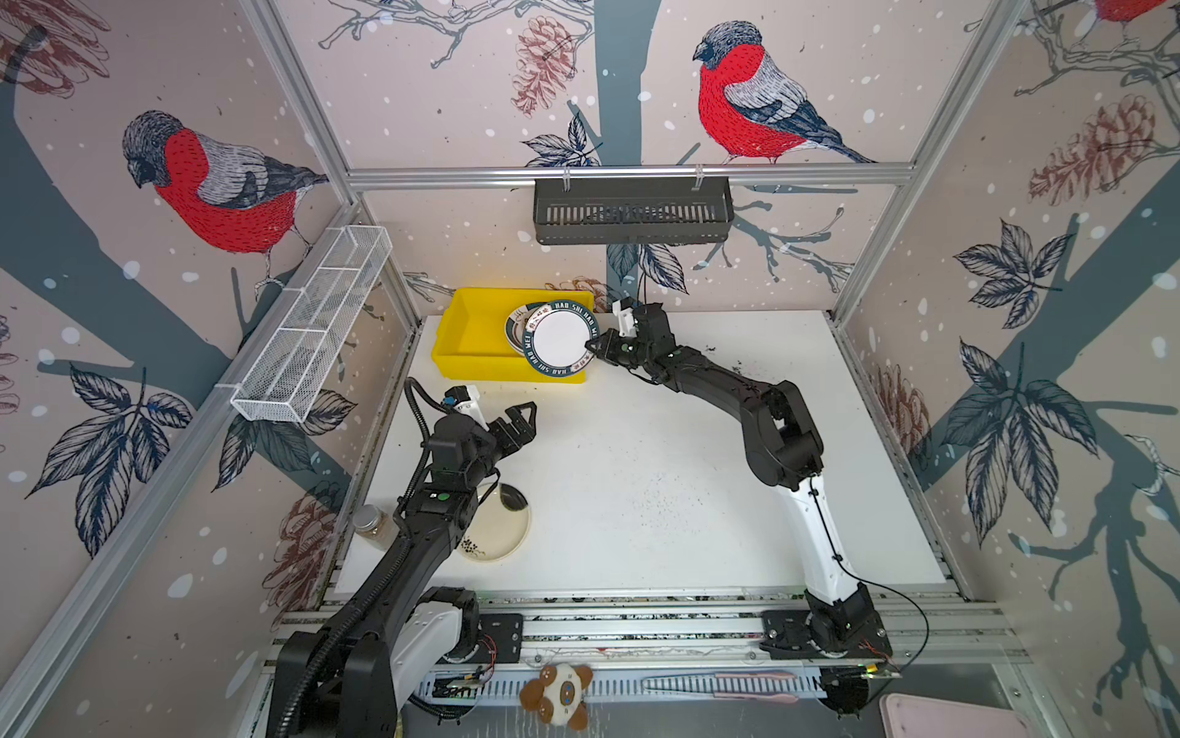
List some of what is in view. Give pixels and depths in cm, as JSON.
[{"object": "black hanging basket", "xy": [567, 210], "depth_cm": 97.2}, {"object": "white wire mesh basket", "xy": [283, 381], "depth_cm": 71.7}]
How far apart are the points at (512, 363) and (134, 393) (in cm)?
63.3
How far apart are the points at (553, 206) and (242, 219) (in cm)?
54.9
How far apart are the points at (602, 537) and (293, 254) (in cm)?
80.9
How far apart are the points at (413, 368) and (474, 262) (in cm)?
31.4
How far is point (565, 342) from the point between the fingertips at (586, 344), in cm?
5.5
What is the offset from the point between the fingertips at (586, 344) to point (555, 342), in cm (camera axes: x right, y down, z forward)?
-7.2, -0.5, 2.4
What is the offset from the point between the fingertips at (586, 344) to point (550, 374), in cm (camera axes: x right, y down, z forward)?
-7.8, 6.6, -0.8
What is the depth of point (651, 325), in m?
0.825
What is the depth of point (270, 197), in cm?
78.3
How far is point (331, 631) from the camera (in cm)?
42.3
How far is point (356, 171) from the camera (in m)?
0.966
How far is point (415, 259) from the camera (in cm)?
114.5
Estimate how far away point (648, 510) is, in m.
0.895
